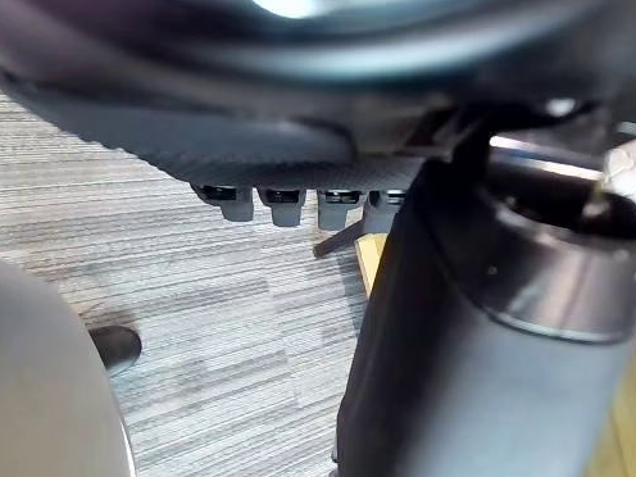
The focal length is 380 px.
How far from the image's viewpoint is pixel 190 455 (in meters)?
0.523

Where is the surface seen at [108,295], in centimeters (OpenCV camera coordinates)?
(-28.8, 7.9, 51.9)

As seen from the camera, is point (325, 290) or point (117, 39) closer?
point (117, 39)

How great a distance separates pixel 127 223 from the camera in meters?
0.547

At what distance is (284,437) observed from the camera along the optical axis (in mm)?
586

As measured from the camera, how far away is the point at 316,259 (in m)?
0.674

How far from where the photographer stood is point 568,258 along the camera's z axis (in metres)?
0.038

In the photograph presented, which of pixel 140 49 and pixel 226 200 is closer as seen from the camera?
pixel 140 49

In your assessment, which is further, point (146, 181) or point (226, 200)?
point (146, 181)

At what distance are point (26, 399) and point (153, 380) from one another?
41.3 cm

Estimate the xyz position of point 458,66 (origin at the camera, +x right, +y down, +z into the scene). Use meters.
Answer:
(0.015, -0.018, 0.042)

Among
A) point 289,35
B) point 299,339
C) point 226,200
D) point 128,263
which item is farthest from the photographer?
point 299,339

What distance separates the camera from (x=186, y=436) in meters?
0.525

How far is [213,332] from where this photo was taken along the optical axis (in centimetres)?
57.2

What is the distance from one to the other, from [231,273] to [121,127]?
562 mm

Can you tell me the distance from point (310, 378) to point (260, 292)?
170 mm

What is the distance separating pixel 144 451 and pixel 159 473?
3.8 centimetres

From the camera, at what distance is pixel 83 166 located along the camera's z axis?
1.763 ft

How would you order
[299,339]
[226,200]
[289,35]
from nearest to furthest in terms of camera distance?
[289,35]
[226,200]
[299,339]

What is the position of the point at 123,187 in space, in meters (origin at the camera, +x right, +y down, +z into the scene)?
(-0.277, -0.071, 0.554)

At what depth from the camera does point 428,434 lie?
44 mm
